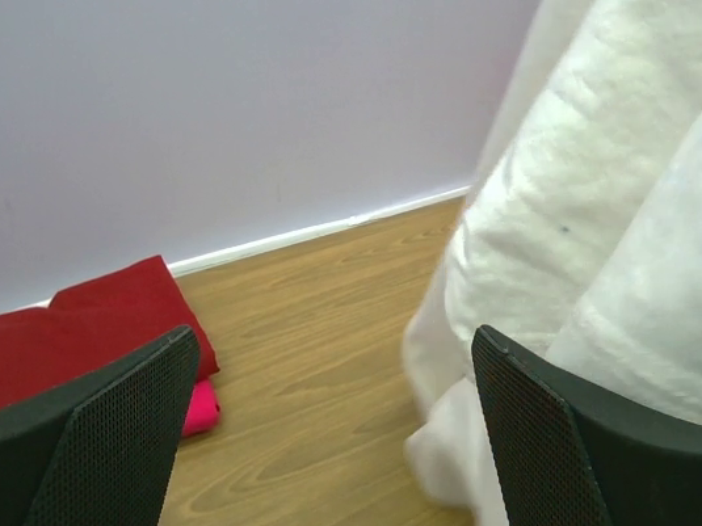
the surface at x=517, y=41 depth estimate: 73 centimeters.
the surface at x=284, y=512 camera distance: 41 centimeters.
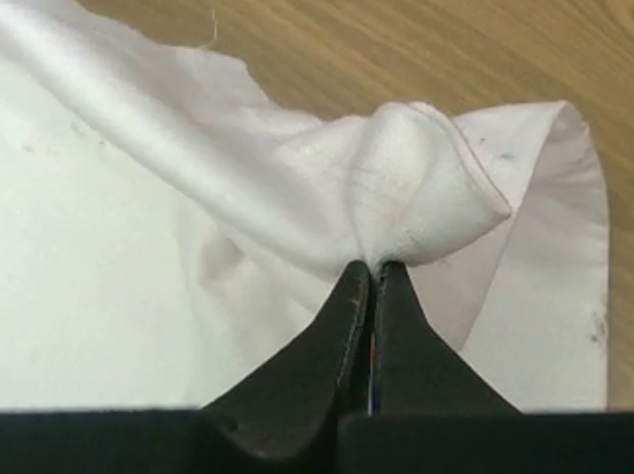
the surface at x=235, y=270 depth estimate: 30 centimeters.
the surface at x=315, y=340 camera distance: 11 centimeters.
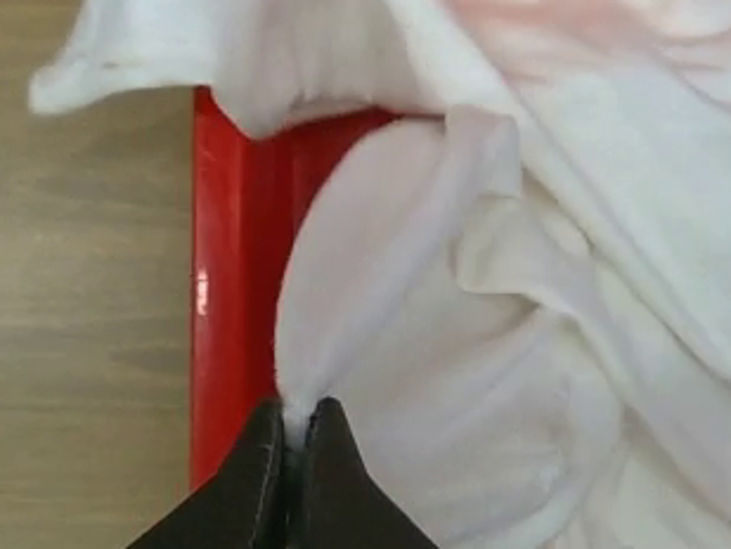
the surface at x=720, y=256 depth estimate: 26 centimeters.
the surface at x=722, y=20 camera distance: 26 centimeters.
